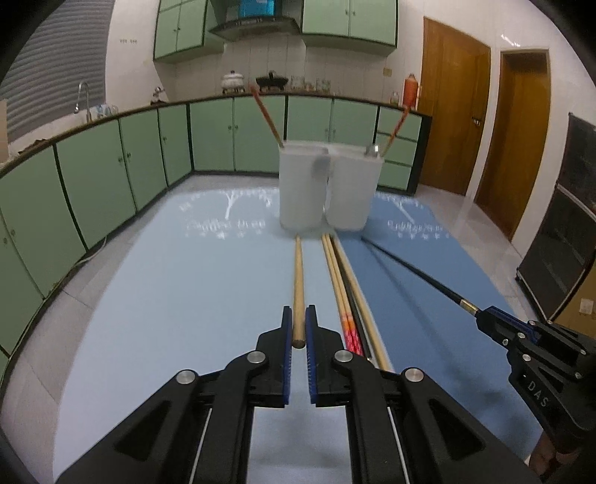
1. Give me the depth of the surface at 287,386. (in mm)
71
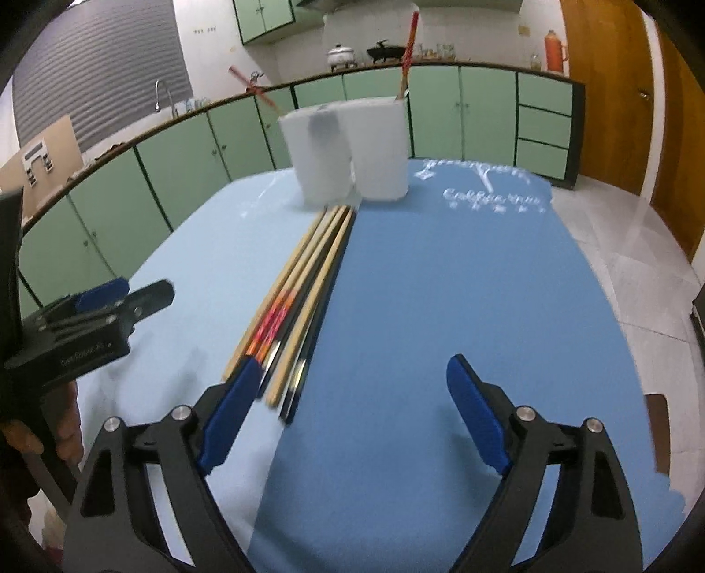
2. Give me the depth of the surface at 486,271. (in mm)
206
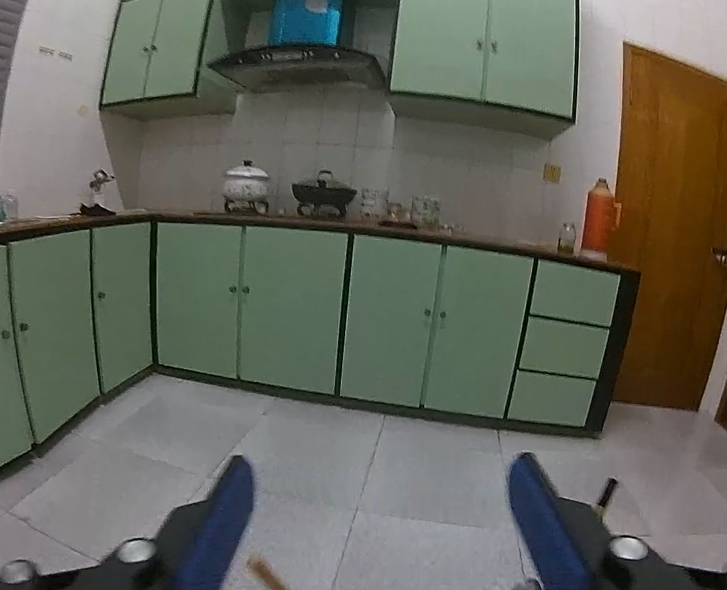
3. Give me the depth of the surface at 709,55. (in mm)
1758
